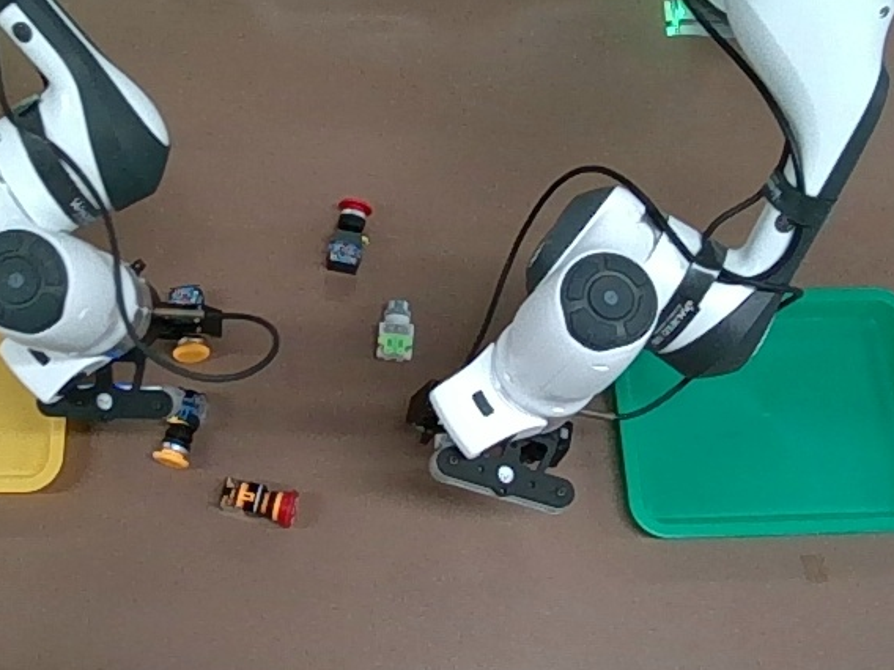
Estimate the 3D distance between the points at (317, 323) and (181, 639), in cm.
36.3
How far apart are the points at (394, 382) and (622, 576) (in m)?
0.306
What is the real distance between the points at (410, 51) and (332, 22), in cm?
10.0
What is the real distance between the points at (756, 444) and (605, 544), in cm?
19.9
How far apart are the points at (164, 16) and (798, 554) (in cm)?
94.1
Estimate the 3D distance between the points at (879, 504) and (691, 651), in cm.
25.6
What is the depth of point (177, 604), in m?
1.029
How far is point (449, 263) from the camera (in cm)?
114.9
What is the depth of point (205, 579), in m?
1.035
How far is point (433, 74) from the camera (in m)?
1.224
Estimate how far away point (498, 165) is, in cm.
118.8
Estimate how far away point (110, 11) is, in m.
1.258
